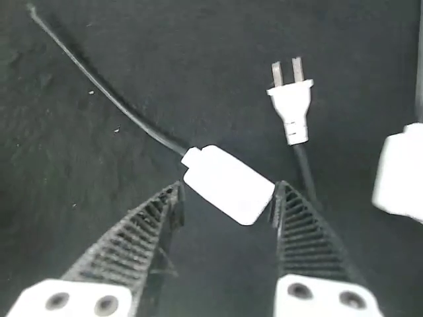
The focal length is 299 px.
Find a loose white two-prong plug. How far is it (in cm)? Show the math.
Location: (291, 106)
Edges: (275, 108), (310, 94)
Apparent span = √((310 − 275)² + (108 − 94)²) = 38 px
True span ≈ 2.4 cm
Depth = focal length × true span ÷ apparent span = 299 × 2.4 ÷ 38 = 18.9 cm
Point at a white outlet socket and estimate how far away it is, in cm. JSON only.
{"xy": [228, 184], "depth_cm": 18.3}
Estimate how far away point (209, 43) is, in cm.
19.5
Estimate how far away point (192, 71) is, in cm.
19.6
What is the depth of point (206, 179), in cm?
18.5
